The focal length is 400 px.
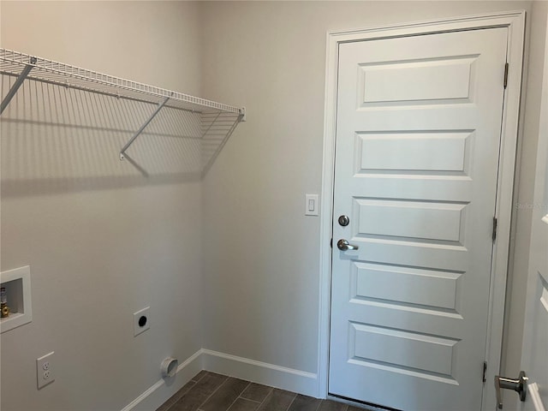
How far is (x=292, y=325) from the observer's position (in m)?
2.42

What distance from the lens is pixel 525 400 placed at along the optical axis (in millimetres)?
880

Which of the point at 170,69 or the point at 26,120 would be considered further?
the point at 170,69

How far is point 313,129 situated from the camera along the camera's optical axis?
2.23 metres

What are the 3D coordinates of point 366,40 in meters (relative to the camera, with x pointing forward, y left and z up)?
(2.08, -0.48, 0.86)

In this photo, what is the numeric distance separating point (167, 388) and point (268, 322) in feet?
2.29

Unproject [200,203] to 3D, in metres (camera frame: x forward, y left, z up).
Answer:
(2.57, 0.47, 0.01)

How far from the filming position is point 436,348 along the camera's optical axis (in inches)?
82.7

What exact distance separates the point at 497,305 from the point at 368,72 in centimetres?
133

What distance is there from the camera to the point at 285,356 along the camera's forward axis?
247 cm

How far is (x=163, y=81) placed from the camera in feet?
7.14

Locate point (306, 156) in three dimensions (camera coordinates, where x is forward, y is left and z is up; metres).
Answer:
(2.27, -0.18, 0.28)

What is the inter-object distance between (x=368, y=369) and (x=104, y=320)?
144cm

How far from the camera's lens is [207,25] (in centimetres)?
244

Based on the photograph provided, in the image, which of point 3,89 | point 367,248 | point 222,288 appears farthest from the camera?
point 222,288

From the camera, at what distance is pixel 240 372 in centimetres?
259

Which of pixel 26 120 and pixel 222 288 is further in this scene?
pixel 222 288

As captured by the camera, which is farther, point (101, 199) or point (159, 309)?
point (159, 309)

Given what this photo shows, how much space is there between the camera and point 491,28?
1844 mm

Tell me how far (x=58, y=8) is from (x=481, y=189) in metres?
2.01

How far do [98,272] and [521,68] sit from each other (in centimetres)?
213

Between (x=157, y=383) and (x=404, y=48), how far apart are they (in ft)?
7.34

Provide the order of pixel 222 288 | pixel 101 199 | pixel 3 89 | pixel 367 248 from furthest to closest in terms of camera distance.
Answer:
pixel 222 288
pixel 367 248
pixel 101 199
pixel 3 89
